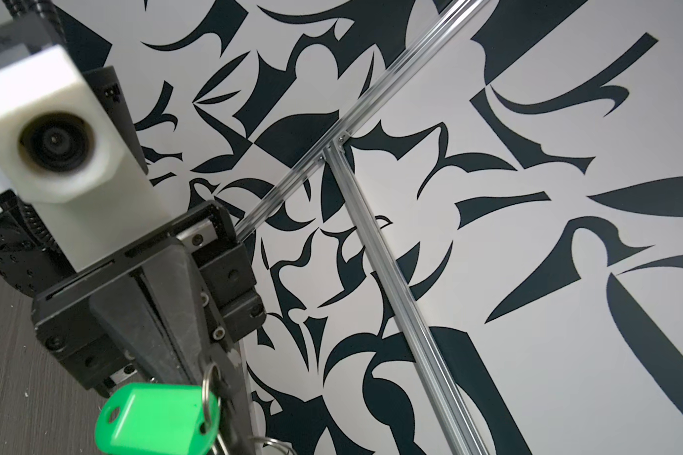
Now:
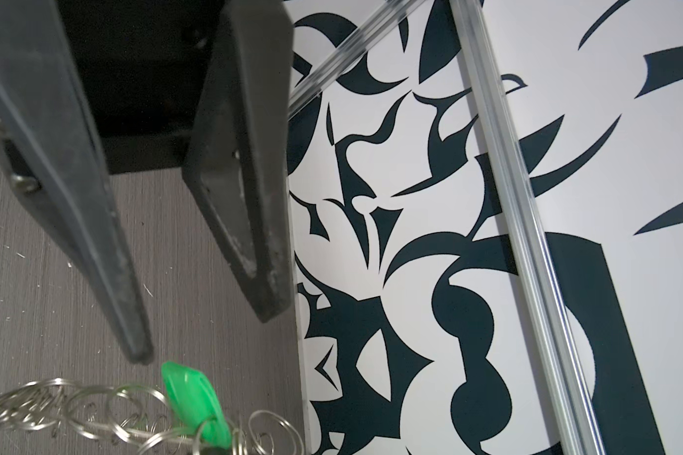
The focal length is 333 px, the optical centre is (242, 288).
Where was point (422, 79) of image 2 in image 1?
[324, 219]
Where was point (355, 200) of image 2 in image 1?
[291, 312]
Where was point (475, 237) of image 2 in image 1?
[384, 335]
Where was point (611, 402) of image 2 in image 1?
out of view
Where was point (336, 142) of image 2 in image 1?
[270, 267]
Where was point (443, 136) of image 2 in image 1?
[346, 259]
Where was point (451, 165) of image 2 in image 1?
[356, 280]
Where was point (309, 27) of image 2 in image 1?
[238, 187]
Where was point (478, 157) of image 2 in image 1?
[372, 273]
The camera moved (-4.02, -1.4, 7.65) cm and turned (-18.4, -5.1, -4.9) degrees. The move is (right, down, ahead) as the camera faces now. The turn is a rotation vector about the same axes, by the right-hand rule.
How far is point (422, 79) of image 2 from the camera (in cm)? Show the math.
Match in image 1: (324, 219)
Lens distortion: small, but non-square pixels can throw off triangulation
Estimated depth ~ 58.4 cm
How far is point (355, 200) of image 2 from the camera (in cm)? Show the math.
Match in image 1: (291, 312)
Lens distortion: small
With the camera's turn undone = (291, 312) rotated by (18.4, 5.1, 4.9) degrees = (326, 208)
Shift in x = 326 - 355 = -29 px
Pixels from centre = 326 - 242 = 84 px
Depth = (focal length * move right - pixels from centre * move ahead) / shift = (333 * (-4.02) - 84 * 7.65) / (-29) = (-1338.66 - 642.6) / (-29) = -1981.26 / (-29) = 68.3 cm
